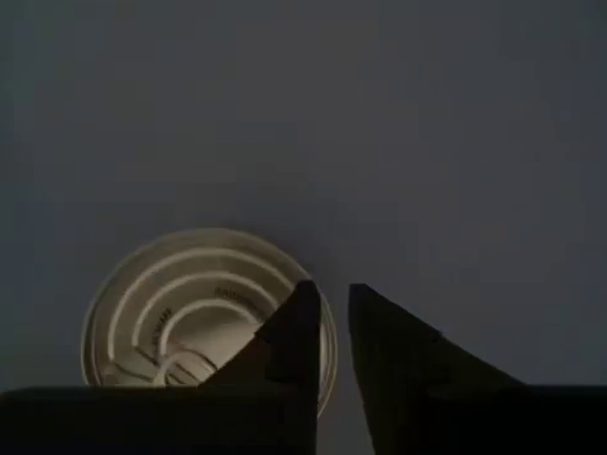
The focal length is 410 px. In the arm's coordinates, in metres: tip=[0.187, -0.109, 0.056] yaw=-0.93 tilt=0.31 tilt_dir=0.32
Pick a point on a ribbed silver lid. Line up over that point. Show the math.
Ribbed silver lid: at (202, 322)
Where the gripper would land: (308, 268)
Error right in the image ≈ -0.040 m
Error up in the image ≈ -0.014 m
Image right, in the arm's axes = (cos(yaw), sin(yaw)) = (cos(-0.93), sin(-0.93)) = (0.598, -0.802)
Image up, in the arm's axes = (-sin(yaw), cos(yaw)) = (0.802, 0.598)
Move = error right × image right + error up × image up = -0.040 × (0.598, -0.802) + (-0.014) × (0.802, 0.598) = (-0.035, 0.024) m
Target = tip + move = (0.187, -0.109) + (-0.035, 0.024) = (0.152, -0.085) m
Distance to move = √((-0.035)² + 0.024²) = 0.042 m
Lined up before the move (within 0.02 m)? 0.042 ≥ 0.02, so no
